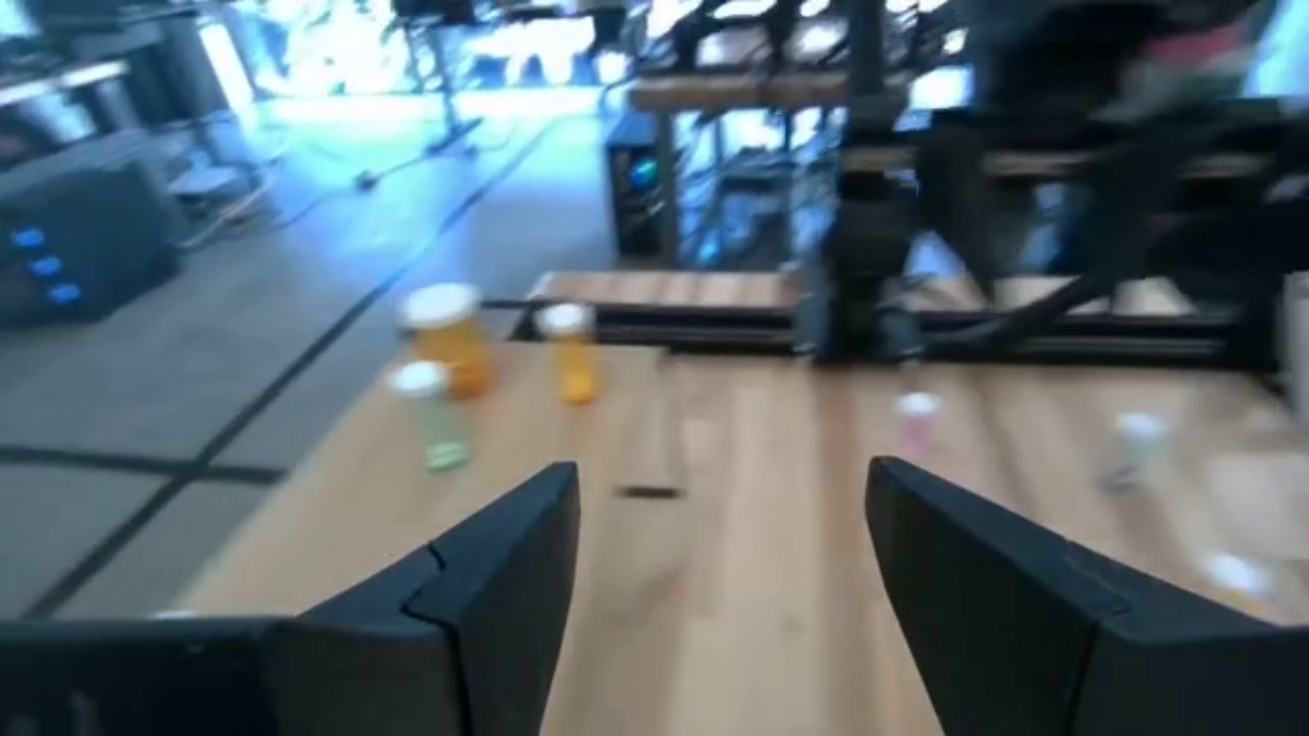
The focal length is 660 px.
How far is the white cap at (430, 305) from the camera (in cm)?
40.6
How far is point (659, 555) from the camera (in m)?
0.510
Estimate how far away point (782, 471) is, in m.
0.576
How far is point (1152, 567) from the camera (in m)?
0.469
